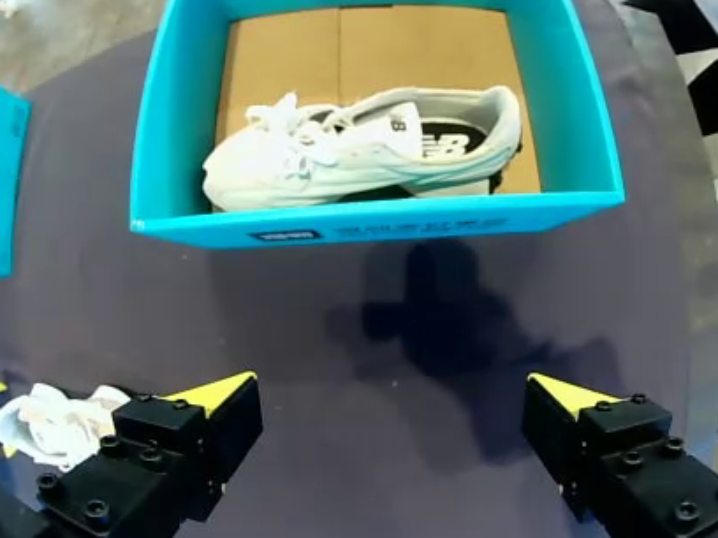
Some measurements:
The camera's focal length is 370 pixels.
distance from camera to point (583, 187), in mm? ~268 mm
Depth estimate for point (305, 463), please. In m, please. ~0.365 m
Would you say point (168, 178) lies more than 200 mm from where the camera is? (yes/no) Yes
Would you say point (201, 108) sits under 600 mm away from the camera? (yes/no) Yes
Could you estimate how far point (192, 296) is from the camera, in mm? ~378 mm
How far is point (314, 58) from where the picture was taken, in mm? ~373 mm
